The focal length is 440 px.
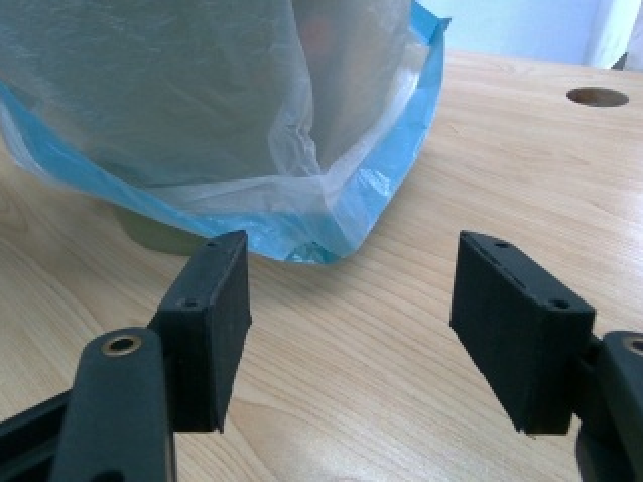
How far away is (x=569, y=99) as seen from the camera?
40.1 cm

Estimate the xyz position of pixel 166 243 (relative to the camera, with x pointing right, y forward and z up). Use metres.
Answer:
(-0.094, 0.263, -0.001)

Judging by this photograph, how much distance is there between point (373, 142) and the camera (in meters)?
0.260

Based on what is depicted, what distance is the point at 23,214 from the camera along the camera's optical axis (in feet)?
1.035

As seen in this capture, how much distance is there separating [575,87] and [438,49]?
215 mm

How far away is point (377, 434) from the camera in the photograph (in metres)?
0.168

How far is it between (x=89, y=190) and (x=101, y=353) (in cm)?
17.8

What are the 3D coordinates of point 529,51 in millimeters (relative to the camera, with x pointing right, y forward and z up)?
(793, 1677, 725)

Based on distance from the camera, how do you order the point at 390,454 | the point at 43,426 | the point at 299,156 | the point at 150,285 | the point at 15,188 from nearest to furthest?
the point at 43,426 → the point at 390,454 → the point at 299,156 → the point at 150,285 → the point at 15,188

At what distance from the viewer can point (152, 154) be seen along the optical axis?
0.684 feet

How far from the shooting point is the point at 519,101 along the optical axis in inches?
15.89

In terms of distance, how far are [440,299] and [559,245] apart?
82mm

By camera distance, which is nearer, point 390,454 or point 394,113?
point 390,454

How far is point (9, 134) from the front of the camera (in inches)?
8.72

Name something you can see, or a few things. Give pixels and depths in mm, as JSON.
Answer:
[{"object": "plastic liner", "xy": [371, 190], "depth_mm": 247}]

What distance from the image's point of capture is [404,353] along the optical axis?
0.644 feet

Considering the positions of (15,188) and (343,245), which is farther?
(15,188)
